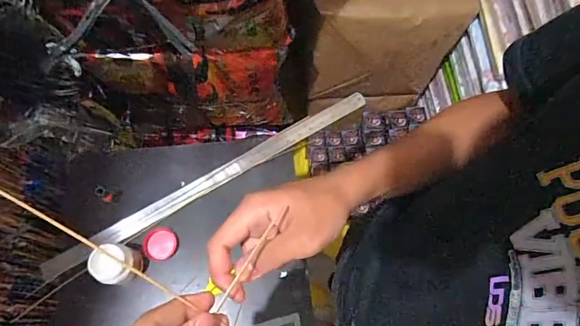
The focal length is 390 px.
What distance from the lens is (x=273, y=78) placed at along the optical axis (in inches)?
33.51

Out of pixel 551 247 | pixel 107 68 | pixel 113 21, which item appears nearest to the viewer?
pixel 551 247

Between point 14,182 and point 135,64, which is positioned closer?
point 14,182

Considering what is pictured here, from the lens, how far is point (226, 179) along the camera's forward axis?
0.693 m

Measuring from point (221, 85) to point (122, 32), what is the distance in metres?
0.228

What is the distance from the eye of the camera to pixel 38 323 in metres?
0.709

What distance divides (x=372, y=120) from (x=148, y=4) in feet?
2.769

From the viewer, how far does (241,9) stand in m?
0.625

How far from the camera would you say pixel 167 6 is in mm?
595

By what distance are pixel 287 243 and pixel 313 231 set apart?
2.2cm

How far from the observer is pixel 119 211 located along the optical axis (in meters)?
0.690

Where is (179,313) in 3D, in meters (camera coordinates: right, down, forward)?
(-0.074, 0.101, 0.261)

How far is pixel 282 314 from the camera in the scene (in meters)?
0.623

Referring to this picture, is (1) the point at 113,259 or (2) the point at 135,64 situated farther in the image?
(2) the point at 135,64

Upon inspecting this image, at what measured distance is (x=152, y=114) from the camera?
1.018 m

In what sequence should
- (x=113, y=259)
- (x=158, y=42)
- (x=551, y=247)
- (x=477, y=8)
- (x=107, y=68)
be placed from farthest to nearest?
1. (x=477, y=8)
2. (x=107, y=68)
3. (x=158, y=42)
4. (x=113, y=259)
5. (x=551, y=247)

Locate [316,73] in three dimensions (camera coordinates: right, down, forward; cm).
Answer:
(7.3, -24.4, 107.1)

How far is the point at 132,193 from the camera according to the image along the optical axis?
0.692 m

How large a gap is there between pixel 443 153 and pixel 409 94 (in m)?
0.880

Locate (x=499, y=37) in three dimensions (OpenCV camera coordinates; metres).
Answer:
(0.463, -0.276, 0.862)

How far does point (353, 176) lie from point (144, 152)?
47.9 cm

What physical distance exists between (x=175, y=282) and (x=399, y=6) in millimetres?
740

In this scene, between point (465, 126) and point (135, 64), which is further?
point (135, 64)
